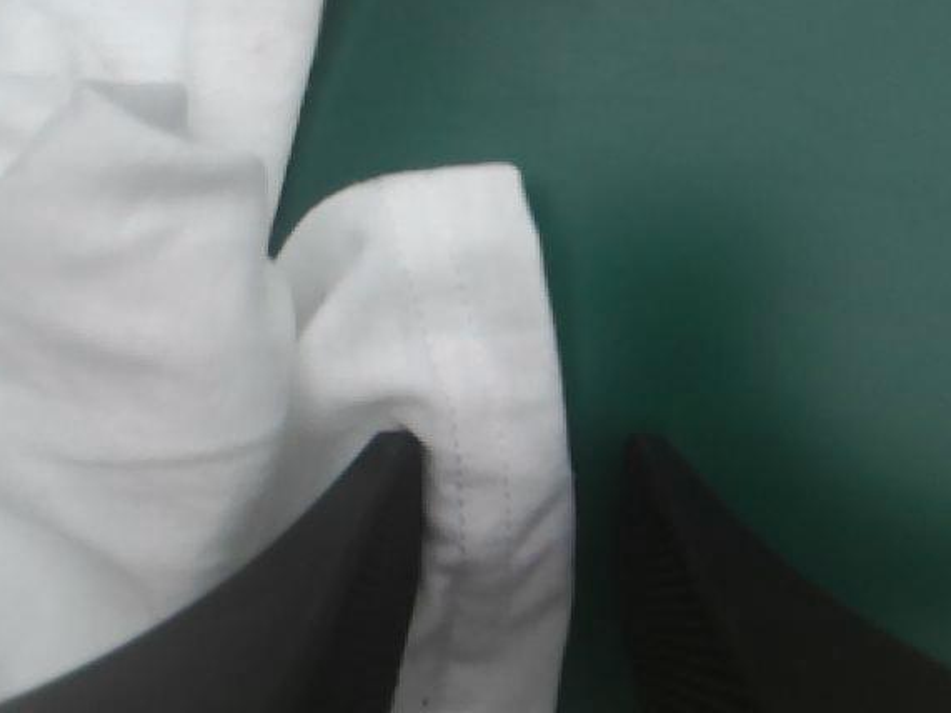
[INFO] the folded hem strip at pixel (480, 345) offset from gripper (L/R): 6 mm left
